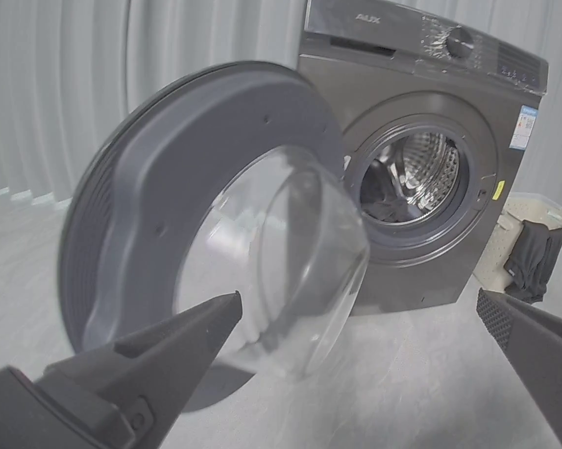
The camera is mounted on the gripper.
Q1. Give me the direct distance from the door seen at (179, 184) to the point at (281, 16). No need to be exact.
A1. 88cm

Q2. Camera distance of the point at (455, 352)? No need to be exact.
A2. 64cm

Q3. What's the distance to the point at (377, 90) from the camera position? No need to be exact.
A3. 39cm

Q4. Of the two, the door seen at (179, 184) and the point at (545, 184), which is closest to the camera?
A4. the door seen at (179, 184)

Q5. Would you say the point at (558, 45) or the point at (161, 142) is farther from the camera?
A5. the point at (558, 45)

